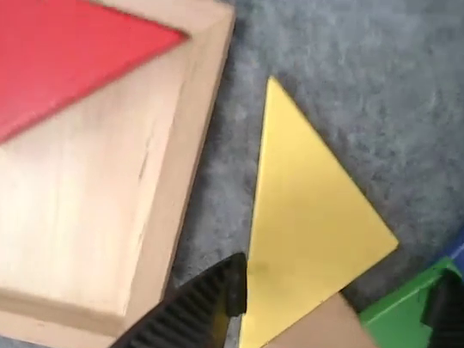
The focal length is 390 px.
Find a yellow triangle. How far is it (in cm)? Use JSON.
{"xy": [318, 234], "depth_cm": 13.0}
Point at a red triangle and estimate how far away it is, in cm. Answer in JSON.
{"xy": [58, 49], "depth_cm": 11.0}
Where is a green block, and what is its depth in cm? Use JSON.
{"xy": [391, 320], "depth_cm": 12.8}
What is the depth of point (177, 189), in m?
0.122
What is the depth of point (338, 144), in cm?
12.8
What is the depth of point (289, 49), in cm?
12.0
